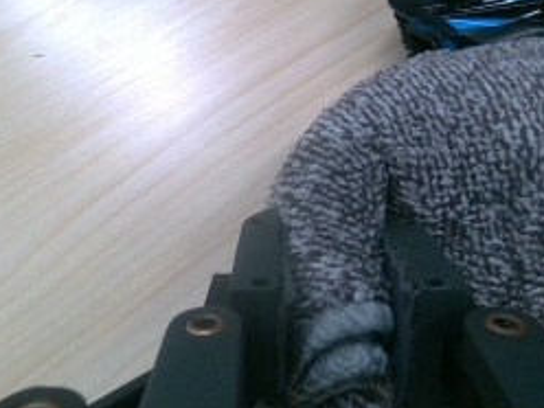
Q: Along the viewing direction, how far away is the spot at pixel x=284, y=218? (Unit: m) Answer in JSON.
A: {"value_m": 0.099}
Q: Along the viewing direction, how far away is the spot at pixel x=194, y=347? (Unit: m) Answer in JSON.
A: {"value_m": 0.066}
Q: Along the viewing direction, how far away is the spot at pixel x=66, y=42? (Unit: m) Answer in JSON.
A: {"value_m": 0.237}
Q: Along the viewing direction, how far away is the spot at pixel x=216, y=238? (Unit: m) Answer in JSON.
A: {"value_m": 0.161}
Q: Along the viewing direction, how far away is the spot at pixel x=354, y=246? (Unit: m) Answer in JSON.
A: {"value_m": 0.091}
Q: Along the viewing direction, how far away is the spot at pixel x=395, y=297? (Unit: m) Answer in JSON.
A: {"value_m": 0.084}
